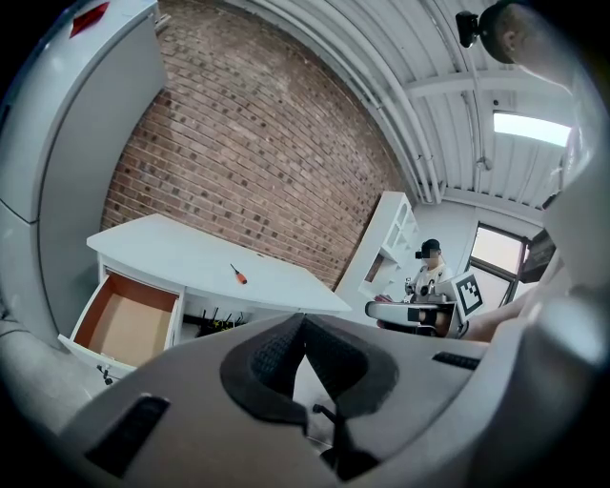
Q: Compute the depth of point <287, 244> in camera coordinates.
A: 1.201 m
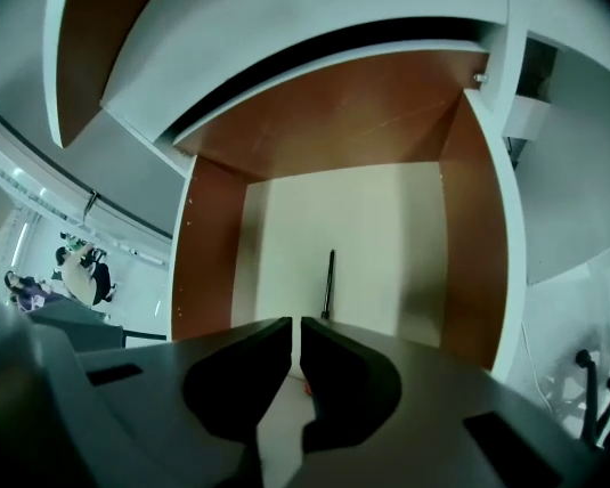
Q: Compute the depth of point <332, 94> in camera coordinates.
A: 0.099 m
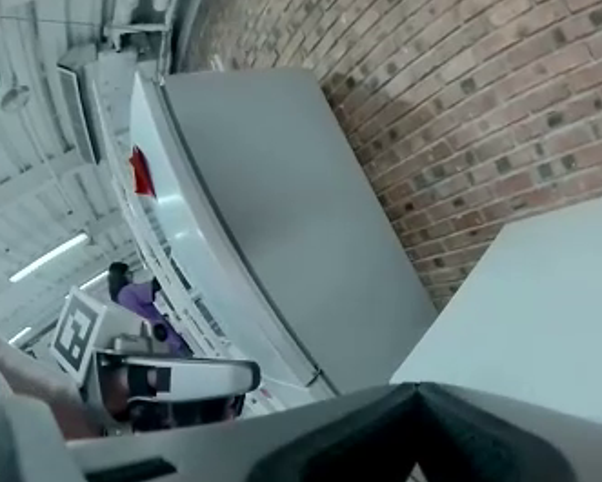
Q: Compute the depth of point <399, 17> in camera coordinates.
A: 0.654 m
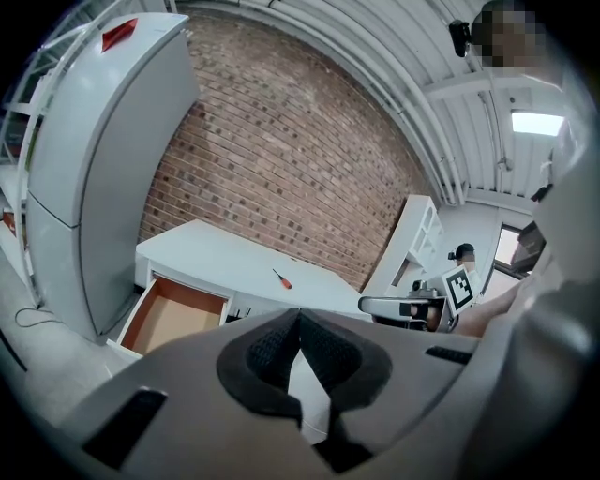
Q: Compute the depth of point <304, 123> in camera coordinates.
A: 0.885 m
